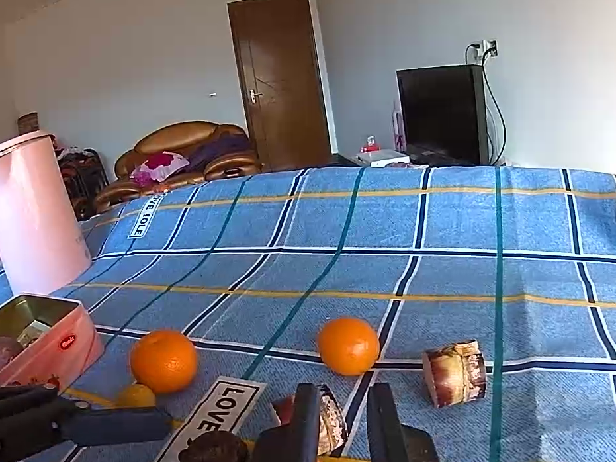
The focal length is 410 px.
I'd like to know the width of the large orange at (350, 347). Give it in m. 0.037
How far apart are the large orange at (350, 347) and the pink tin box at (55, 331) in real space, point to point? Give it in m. 0.227
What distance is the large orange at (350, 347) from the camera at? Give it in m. 0.237
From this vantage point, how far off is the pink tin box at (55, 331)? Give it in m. 0.260
